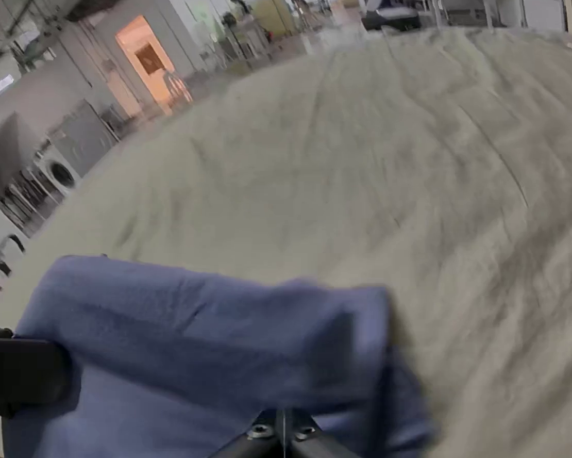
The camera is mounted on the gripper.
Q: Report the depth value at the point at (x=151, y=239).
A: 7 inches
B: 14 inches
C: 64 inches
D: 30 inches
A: B
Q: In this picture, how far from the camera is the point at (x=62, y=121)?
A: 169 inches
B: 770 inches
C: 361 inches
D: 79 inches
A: D
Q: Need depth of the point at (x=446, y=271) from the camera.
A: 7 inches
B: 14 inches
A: A
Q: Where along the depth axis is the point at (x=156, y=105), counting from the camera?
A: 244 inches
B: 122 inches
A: A
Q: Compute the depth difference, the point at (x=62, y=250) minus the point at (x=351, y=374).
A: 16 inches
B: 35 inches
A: A
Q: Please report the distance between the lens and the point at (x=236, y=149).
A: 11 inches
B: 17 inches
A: B
